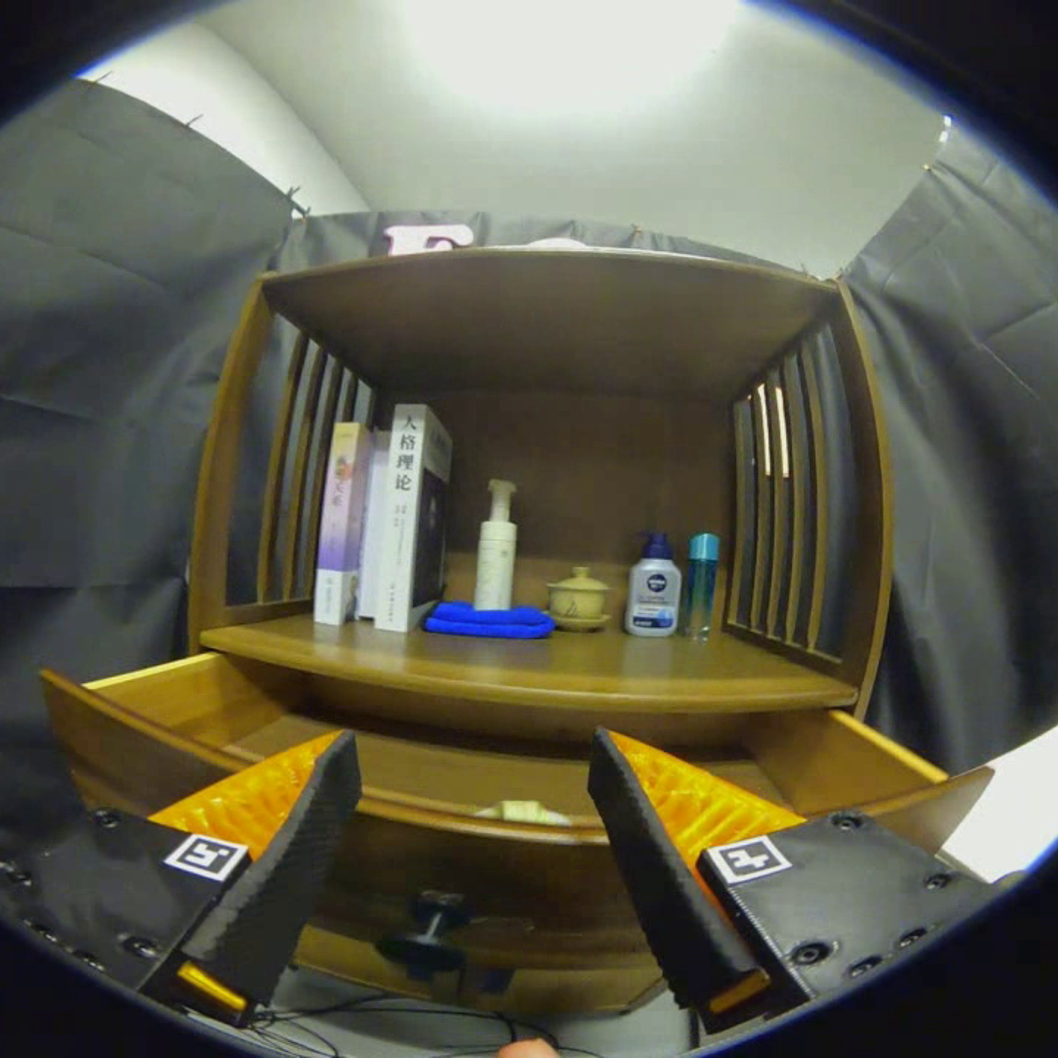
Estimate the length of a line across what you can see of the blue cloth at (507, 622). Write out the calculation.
Actual size ≈ 13.4 cm
Opposite edges: (430, 616), (553, 626)
Size in the image = √((553 - 430)² + (626 - 616)²) = 123 px
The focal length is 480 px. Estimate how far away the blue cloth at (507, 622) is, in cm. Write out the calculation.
Depth = focal length × actual size / size in the image = 480 × 13.4 / 123 = 52.3 cm
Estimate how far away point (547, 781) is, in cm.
35.6
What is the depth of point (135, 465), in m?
0.756
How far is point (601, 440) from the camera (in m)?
0.672
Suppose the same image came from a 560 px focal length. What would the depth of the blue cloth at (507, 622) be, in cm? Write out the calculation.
Depth = focal length × actual size / size in the image = 560 × 13.4 / 123 = 61.0 cm
